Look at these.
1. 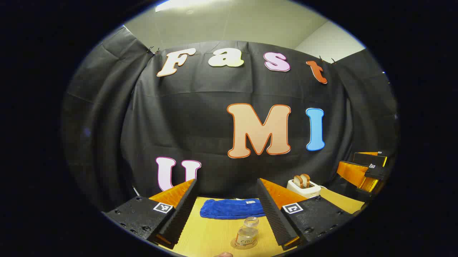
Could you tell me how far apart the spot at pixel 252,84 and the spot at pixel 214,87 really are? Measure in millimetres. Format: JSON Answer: {"value_mm": 217}
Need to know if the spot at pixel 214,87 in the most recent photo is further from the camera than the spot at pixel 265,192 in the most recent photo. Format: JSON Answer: {"value": true}
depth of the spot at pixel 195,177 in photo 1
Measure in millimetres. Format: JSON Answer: {"value_mm": 559}
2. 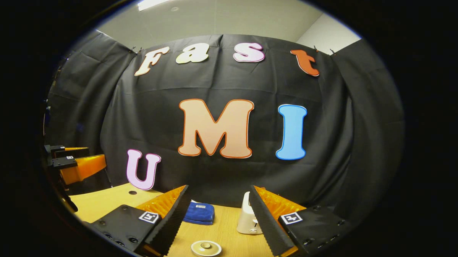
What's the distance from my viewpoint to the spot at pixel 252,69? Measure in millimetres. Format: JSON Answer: {"value_mm": 651}
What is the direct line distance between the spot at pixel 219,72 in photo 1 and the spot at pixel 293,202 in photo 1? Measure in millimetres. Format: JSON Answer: {"value_mm": 708}
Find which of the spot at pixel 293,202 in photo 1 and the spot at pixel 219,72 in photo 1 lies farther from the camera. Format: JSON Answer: {"value": "spot at pixel 219,72 in photo 1"}
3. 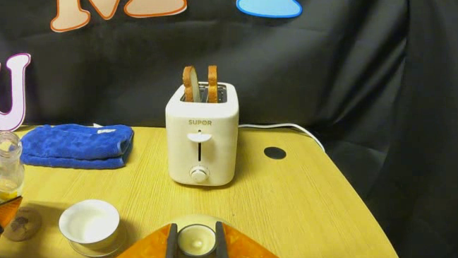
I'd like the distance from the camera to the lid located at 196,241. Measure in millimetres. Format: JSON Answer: {"value_mm": 129}
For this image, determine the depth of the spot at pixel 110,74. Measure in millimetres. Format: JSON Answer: {"value_mm": 551}
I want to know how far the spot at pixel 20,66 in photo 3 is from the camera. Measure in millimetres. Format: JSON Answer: {"value_mm": 463}
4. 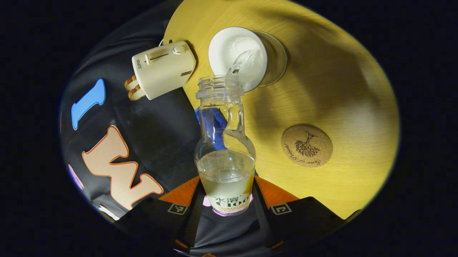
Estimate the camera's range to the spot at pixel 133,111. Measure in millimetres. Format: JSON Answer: {"value_mm": 332}
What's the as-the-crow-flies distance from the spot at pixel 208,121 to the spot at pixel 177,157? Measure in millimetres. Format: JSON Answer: {"value_mm": 412}
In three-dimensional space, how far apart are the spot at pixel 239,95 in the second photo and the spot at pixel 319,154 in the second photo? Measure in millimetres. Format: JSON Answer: {"value_mm": 557}
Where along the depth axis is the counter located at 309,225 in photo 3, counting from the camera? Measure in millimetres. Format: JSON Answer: {"value_mm": 327}
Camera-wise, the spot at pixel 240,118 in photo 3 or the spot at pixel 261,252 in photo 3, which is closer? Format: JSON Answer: {"value": "spot at pixel 261,252 in photo 3"}
